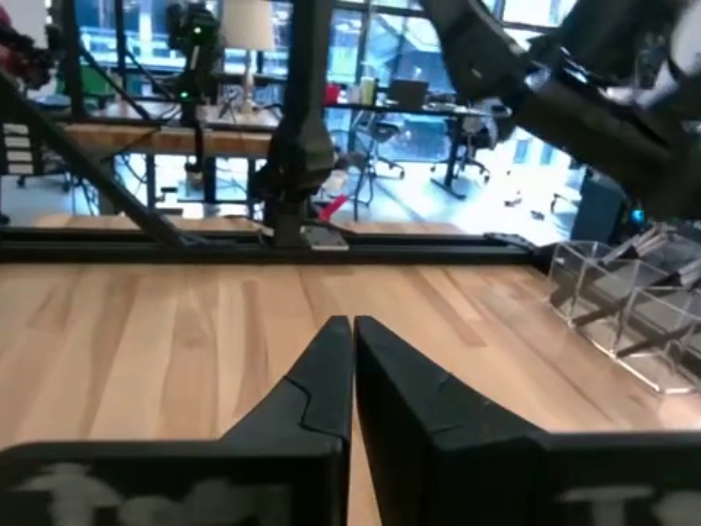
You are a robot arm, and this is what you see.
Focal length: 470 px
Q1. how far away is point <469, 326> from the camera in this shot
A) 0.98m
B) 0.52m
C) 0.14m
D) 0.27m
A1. B

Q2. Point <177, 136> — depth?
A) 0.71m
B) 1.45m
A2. B

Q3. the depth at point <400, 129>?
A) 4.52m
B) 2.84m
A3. A

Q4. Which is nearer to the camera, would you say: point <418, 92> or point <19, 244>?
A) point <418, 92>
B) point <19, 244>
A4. B

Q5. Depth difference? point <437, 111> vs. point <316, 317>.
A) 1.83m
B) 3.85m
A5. B

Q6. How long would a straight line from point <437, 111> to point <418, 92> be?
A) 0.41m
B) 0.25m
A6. B

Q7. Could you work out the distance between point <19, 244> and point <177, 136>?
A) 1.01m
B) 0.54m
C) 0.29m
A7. A

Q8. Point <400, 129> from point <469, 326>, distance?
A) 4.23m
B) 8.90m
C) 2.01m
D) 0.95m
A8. A

